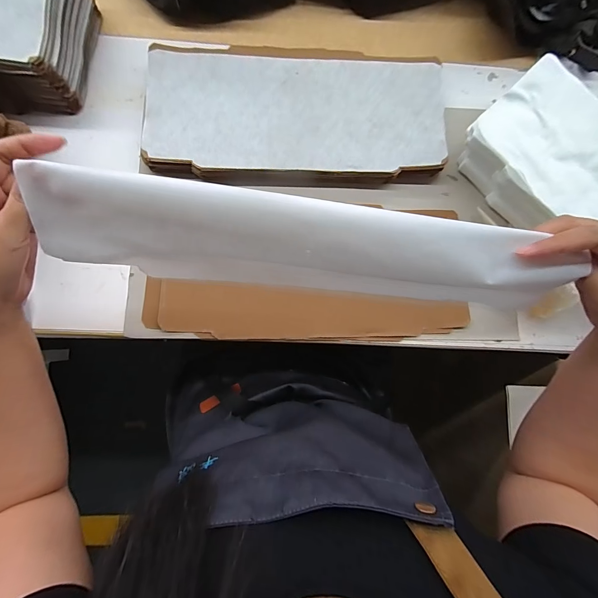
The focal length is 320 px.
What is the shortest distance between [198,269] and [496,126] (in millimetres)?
427

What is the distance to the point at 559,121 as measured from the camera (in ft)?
1.416

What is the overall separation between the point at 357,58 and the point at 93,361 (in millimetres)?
1143

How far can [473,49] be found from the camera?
1.679 feet

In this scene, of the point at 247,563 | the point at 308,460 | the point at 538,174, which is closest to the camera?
the point at 247,563

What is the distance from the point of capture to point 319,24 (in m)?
0.511

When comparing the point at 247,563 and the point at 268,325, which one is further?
the point at 268,325

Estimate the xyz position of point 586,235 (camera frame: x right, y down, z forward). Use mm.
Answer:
(204, -46, 232)

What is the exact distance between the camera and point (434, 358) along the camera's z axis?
2.445 feet

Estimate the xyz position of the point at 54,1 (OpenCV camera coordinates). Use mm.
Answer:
(-316, -384, 406)

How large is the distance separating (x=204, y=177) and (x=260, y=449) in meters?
0.366

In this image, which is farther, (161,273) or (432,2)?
(432,2)

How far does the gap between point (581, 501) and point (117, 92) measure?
30.03 inches

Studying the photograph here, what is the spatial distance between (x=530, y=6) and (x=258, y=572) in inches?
31.16

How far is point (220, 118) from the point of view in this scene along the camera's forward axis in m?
0.455

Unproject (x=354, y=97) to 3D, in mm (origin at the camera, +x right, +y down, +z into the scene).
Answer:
(81, -295, 469)

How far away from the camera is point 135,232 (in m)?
0.261

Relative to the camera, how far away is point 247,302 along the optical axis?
1.447 ft

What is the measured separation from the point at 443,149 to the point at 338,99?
0.554 ft

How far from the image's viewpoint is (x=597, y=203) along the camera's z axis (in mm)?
421

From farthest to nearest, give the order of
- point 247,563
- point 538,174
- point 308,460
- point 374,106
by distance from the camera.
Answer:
point 374,106 → point 538,174 → point 308,460 → point 247,563

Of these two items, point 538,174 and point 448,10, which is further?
point 448,10

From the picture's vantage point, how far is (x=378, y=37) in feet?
1.683
